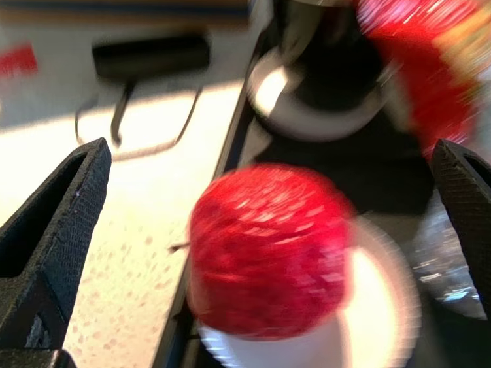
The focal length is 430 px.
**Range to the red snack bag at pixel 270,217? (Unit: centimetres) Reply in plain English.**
In camera coordinates, the red snack bag at pixel 270,217 has a depth of 18.0 centimetres.

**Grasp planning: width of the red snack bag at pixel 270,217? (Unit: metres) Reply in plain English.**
A grasp on the red snack bag at pixel 270,217 requires a jaw opening of about 0.068 metres.

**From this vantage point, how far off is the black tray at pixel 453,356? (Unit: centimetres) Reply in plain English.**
Measured from the camera, the black tray at pixel 453,356 is 21.5 centimetres away.

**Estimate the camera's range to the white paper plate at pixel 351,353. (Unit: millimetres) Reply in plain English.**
From the viewpoint of this photo, the white paper plate at pixel 351,353 is 210 millimetres away.

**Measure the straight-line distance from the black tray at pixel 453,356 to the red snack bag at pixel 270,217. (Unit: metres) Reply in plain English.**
The real-world distance between the black tray at pixel 453,356 and the red snack bag at pixel 270,217 is approximately 0.127 metres.

